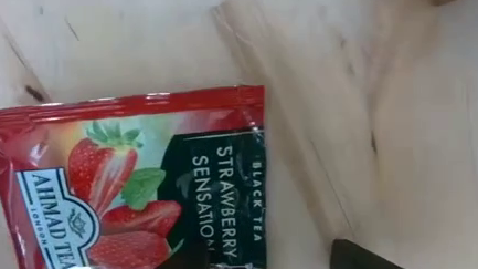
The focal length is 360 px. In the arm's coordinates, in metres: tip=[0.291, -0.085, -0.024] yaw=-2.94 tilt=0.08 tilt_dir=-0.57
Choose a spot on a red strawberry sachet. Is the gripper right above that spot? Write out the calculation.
Red strawberry sachet: at (129, 174)
Where the gripper would land: (272, 250)
Offset right in the picture ≈ -0.037 m
Offset up in the picture ≈ 0.027 m
Picture right, in the arm's axes = (cos(yaw), sin(yaw)) = (cos(-2.94), sin(-2.94)) = (-0.980, -0.200)
Picture up, in the arm's axes = (-sin(yaw), cos(yaw)) = (0.200, -0.980)
Move = offset right · picture right + offset up · picture up = -0.037 · (-0.980, -0.200) + 0.027 · (0.200, -0.980) = (0.042, -0.019) m
Goal = tip + move = (0.291, -0.085) + (0.042, -0.019) = (0.333, -0.104) m
Length of the move = √(0.042² + (-0.019)²) = 0.046 m
Lined up (within 0.02 m)? 0.046 ≥ 0.02, so no
